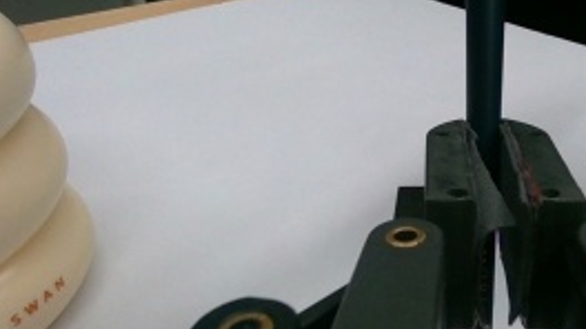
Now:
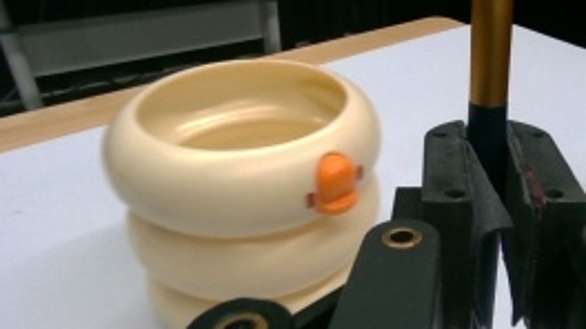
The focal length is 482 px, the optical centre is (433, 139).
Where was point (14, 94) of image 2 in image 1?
out of view
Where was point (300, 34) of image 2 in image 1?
hidden
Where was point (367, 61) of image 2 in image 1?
[184, 19]
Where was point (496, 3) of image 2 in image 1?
moved
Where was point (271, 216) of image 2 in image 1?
out of view
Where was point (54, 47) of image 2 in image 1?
out of view
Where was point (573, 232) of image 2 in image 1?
on the gripper
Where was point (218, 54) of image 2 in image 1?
hidden
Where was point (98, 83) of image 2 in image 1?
out of view
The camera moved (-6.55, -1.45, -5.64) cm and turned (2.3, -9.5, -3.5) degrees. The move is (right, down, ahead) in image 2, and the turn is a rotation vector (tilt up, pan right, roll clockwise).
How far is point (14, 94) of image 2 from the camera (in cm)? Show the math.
Match in image 1: out of view, so can't triangulate
Depth by eye ≈ 144.1 cm
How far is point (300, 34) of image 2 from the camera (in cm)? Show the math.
Match in image 1: hidden, so can't triangulate
Depth by eye ≈ 216.9 cm
